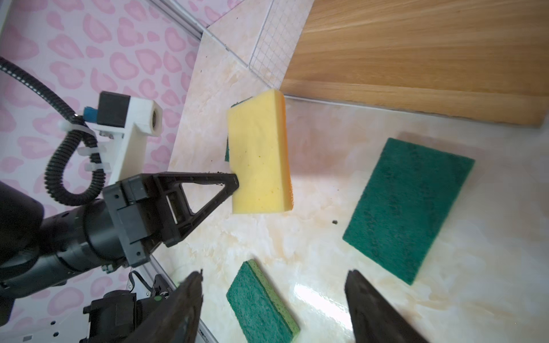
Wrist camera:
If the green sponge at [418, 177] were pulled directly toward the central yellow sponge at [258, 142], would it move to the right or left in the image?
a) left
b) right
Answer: a
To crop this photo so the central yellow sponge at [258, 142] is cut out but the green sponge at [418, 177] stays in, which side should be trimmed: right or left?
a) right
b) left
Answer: b
